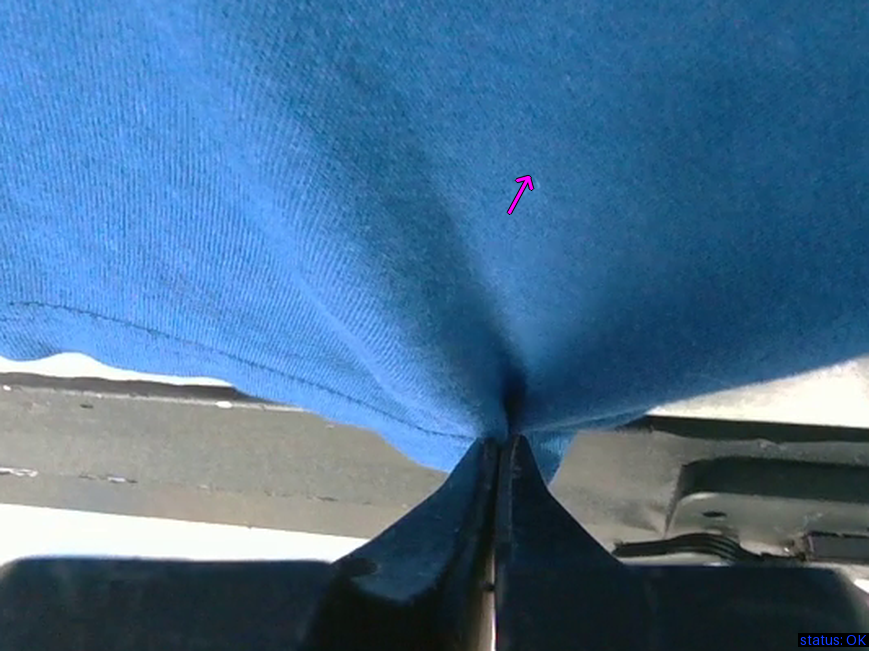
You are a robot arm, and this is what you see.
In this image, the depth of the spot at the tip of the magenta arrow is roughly 8.5 cm.
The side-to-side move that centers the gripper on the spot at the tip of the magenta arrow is 0.6 cm to the right.
